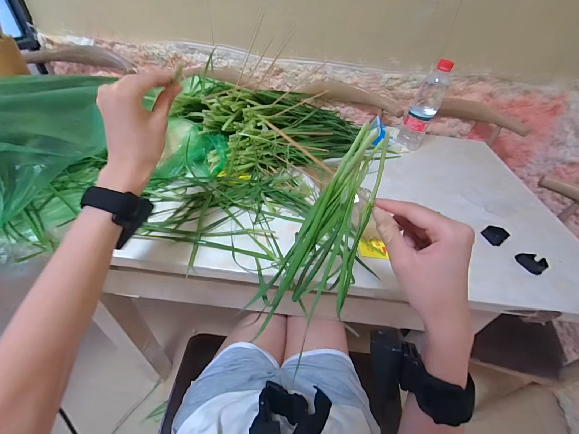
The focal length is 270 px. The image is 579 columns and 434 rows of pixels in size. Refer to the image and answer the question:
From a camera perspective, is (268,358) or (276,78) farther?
(276,78)

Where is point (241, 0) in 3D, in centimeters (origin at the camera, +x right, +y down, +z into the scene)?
(-20.4, -92.5, 113.4)

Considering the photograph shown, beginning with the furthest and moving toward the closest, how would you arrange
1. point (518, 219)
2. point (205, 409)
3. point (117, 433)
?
point (117, 433)
point (518, 219)
point (205, 409)

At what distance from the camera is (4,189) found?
342 millimetres

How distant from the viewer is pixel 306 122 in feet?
2.17

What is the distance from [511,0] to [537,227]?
88.4cm

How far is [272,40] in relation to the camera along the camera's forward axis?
1.22 metres

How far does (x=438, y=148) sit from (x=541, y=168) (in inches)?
38.64

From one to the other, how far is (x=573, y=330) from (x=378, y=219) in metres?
1.50

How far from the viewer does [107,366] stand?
2.824ft

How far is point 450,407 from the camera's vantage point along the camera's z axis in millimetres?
221

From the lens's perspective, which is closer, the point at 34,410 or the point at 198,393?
the point at 34,410

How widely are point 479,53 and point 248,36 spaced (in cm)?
98.5

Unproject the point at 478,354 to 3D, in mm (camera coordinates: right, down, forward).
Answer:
(796, 579, 1113)

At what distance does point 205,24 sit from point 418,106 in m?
1.11

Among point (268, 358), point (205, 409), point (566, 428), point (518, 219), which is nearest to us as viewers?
point (205, 409)

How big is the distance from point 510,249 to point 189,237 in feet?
1.91

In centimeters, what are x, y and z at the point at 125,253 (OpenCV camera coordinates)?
(-24.5, 5.5, 39.7)

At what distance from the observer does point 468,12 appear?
3.395ft

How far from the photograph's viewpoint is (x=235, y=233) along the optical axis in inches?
17.66

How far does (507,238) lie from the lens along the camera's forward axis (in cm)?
50.2

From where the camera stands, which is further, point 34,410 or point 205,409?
point 205,409

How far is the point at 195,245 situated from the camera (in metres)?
0.42
